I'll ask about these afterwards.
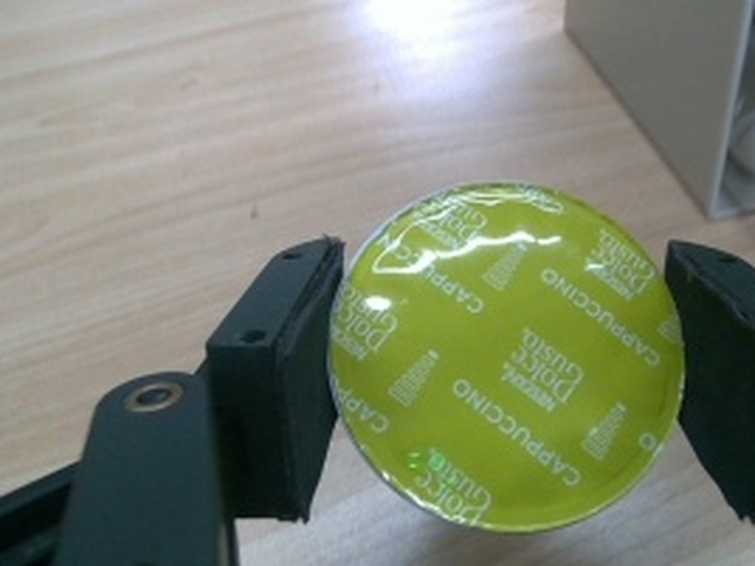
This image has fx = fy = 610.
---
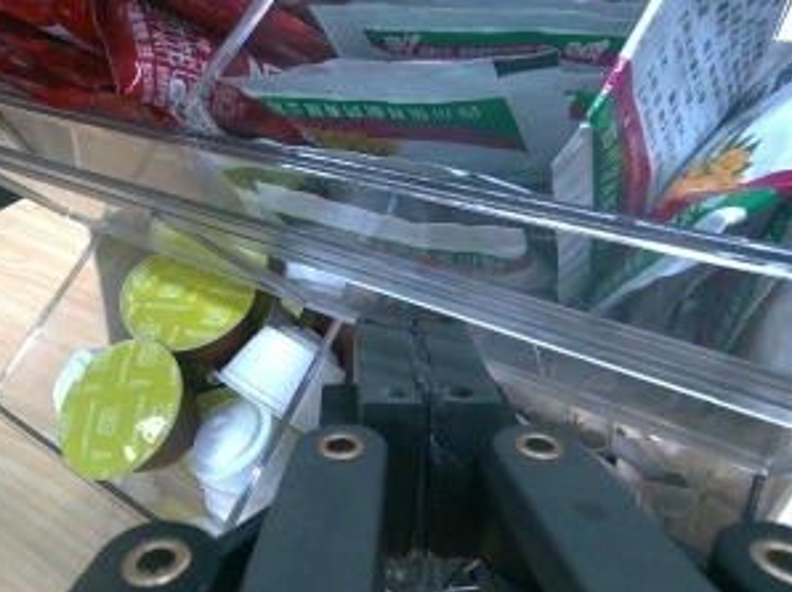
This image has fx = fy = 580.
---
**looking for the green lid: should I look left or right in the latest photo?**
Left

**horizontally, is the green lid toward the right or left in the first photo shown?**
Right

